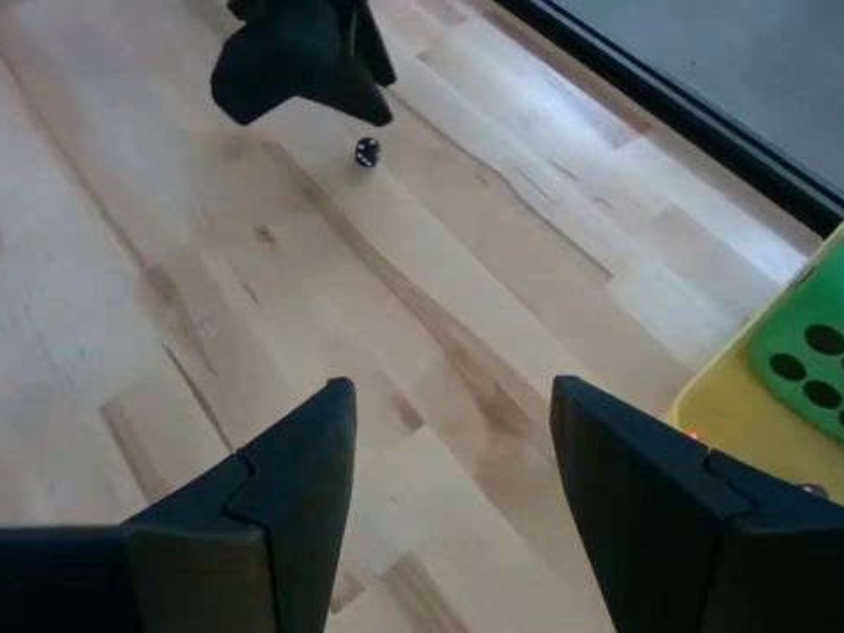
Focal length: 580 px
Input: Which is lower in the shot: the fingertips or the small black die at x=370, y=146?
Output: the fingertips
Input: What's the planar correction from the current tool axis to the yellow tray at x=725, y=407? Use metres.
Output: right 0.15 metres / down 0.10 metres
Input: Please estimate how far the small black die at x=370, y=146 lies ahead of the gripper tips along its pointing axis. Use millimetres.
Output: approx. 291 millimetres
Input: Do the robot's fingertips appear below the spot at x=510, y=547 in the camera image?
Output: no
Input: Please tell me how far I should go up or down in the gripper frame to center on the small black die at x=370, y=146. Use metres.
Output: up 0.03 metres
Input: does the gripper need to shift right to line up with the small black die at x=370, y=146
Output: no
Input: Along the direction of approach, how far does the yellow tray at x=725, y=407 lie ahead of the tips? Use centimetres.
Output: approx. 17 centimetres
